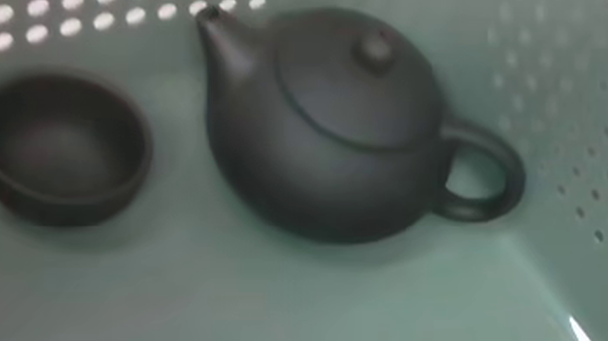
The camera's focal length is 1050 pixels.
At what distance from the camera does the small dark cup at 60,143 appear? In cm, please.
Roughly 30.8 centimetres.
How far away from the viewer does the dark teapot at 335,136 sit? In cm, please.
Somewhere near 31.3 centimetres.
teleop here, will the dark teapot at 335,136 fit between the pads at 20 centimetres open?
Yes.
